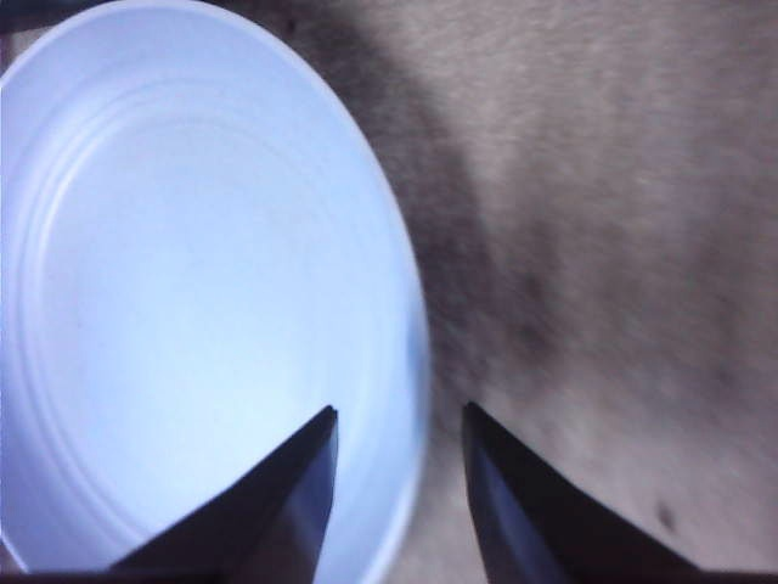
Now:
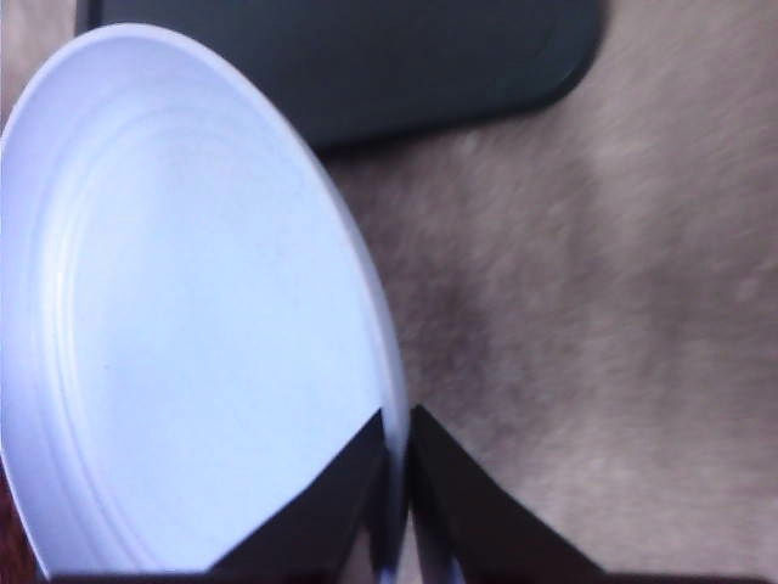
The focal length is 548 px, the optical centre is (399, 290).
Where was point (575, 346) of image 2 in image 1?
[616, 227]
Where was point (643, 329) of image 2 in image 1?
[709, 205]
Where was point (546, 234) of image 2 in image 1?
[590, 79]
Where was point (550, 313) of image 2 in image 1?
[586, 185]
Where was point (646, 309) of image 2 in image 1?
[715, 180]
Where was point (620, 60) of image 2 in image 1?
out of view
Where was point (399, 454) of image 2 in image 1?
on the gripper
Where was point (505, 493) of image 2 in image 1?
on the gripper
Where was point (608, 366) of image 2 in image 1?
[657, 253]
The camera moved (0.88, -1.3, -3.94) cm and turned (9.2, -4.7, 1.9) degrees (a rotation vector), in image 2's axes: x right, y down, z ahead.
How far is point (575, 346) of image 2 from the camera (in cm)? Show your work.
Same point in image 1: (616, 227)
Lens distortion: small
Corrected for the turn = (616, 227) rotated by (-9.2, 4.7, -1.9) degrees = (667, 306)
Disparity in x = 667 − 575 = 92 px
Pixels from centre = 667 − 399 = 268 px
Depth = (focal length × move right − pixels from centre × move ahead) ÷ disparity = (548 × 0.88 − 268 × (-3.94)) ÷ 92 = (482.24 − (-1055.92)) ÷ 92 = 1538.16 ÷ 92 = 16.7 cm
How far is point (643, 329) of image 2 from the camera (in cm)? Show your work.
Same point in image 1: (709, 205)
Lens distortion: small
Corrected for the turn = (709, 205) rotated by (-9.2, 4.7, -1.9) degrees = (765, 280)
Disparity in x = 765 − 643 = 122 px
Pixels from centre = 765 − 399 = 366 px
Depth = (focal length × move right − pixels from centre × move ahead) ÷ disparity = (548 × 0.88 − 366 × (-3.94)) ÷ 122 = (482.24 − (-1442.04)) ÷ 122 = 1924.28 ÷ 122 = 15.8 cm
